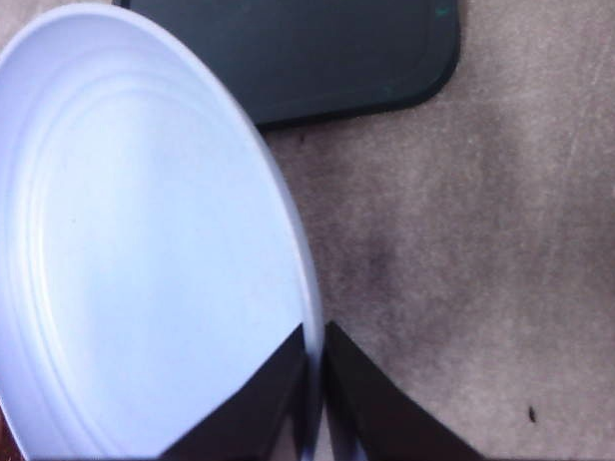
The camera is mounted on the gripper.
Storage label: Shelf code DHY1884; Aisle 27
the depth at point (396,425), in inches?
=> 2.9
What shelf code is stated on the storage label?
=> DHY1884
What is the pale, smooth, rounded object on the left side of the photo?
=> A plate
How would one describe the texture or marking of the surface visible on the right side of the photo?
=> The surface has a mottled, finely speckled greyish appearance.
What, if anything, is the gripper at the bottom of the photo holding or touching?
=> The gripper is holding the rim of a pale plate.
